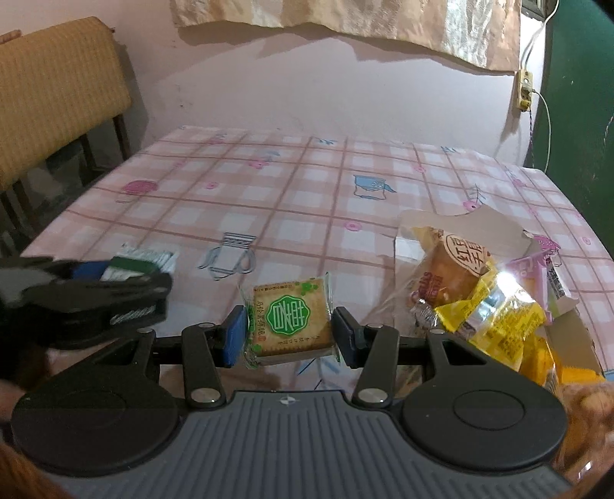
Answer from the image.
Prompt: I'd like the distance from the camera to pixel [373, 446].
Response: Pixel [373, 446] sits about 1.6in away.

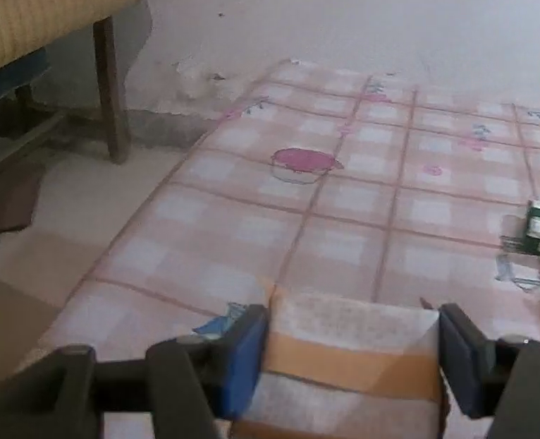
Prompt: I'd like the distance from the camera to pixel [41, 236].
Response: Pixel [41, 236] sits about 41.1in away.

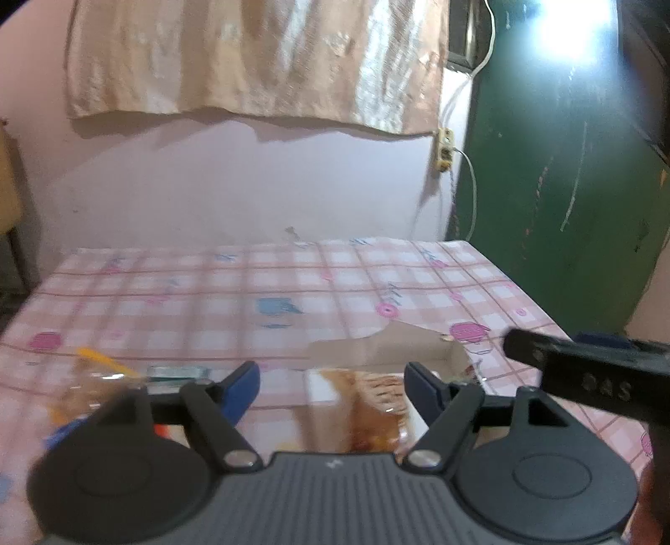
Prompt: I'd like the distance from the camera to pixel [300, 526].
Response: Pixel [300, 526] sits about 1.6in away.

